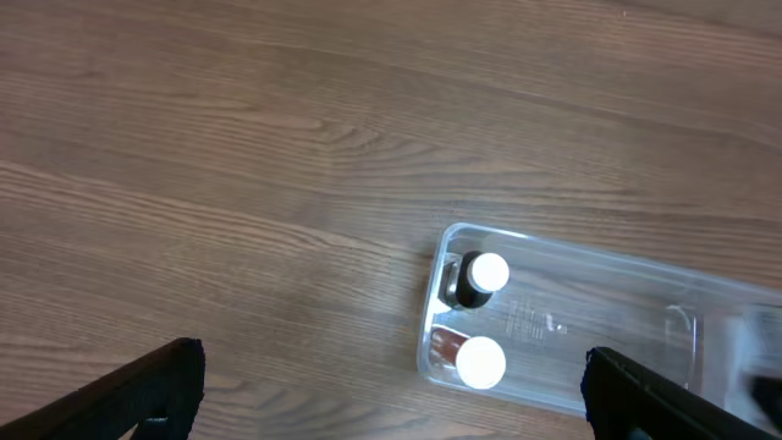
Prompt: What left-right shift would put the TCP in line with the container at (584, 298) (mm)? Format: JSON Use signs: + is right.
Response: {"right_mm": 207}

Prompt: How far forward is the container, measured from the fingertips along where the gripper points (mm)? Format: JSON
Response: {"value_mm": 276}

